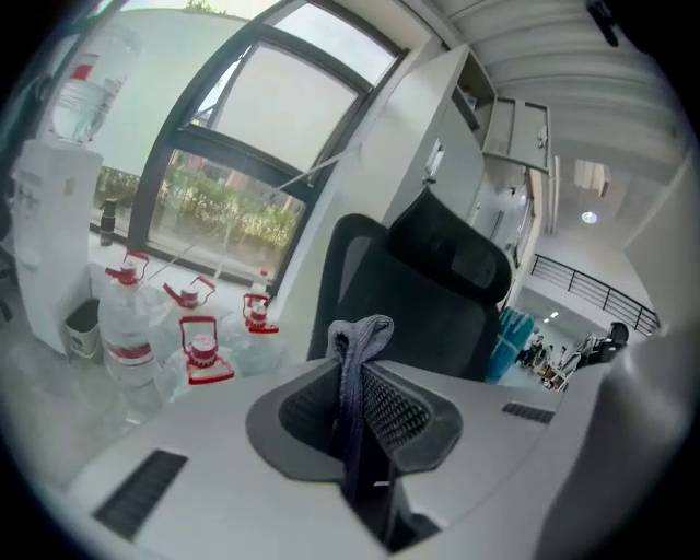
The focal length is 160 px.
In this picture, how far from the camera is the grey cloth near x=361, y=334, in centimeters? Round it. Tell me briefly. About 10 centimetres.
Point x=212, y=362 closer than 25 centimetres to the lens? no
what is distance of point x=271, y=146 to the camera
In centimeters, please. Round it. Tell me briefly. I'd say 78 centimetres.
